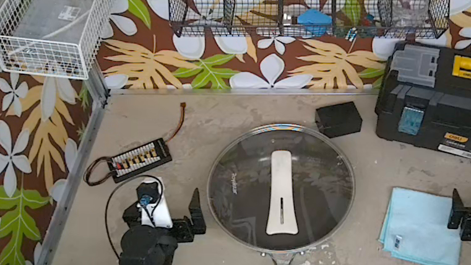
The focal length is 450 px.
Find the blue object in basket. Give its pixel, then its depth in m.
(315, 21), 0.964 m
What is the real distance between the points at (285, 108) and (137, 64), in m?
0.41
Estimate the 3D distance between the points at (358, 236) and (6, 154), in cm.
71.5
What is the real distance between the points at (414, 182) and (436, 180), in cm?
5.6
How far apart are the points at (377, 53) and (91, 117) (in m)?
0.79
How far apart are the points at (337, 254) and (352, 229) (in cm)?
6.4
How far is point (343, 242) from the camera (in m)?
0.95
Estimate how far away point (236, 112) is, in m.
1.19
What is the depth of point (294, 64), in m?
1.22
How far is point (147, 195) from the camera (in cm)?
75.4
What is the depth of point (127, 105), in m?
1.24
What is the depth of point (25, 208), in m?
0.92
